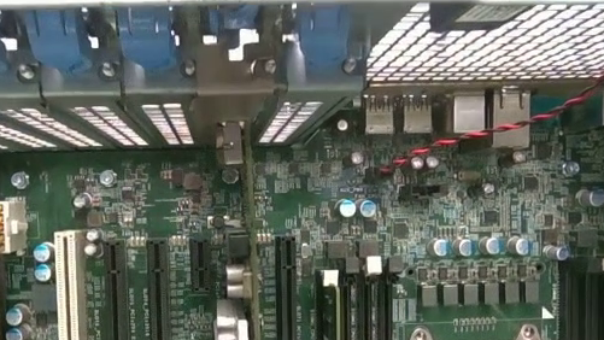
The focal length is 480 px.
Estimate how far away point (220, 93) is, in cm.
12.0
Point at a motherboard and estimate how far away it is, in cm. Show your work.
Position in the image: (405, 282)
Endpoints: (8, 300), (562, 283)
Span in the image = √((562 - 8)² + (300 - 283)²) = 554 px
True span ≈ 27.5 cm
Depth = focal length × true span / span in the image = 480 × 27.5 / 554 = 23.8 cm
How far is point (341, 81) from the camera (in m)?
0.12
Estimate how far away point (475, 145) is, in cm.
21.7
